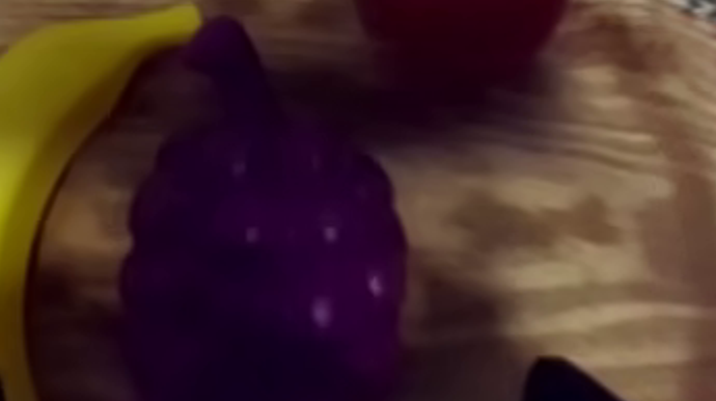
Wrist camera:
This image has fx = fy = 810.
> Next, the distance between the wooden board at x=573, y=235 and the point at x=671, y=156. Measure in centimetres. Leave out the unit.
3.5
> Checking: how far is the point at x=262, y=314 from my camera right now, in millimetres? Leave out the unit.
157
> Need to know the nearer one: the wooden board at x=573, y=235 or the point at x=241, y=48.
point at x=241, y=48
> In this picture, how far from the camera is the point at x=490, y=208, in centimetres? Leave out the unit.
20.7
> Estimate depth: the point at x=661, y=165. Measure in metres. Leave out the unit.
0.206
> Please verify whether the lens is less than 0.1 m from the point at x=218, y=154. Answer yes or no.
No.
